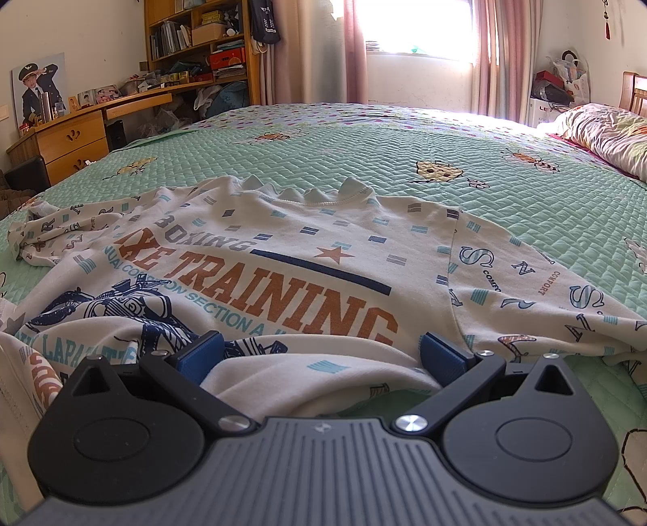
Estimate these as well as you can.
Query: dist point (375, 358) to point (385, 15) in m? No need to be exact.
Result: 2.63
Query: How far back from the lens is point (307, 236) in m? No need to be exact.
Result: 0.23
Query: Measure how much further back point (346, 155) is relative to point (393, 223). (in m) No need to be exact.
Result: 0.21
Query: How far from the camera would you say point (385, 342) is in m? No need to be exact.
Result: 0.15
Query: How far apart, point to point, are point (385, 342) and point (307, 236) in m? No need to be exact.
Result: 0.11
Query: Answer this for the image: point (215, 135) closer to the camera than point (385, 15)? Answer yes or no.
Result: Yes.
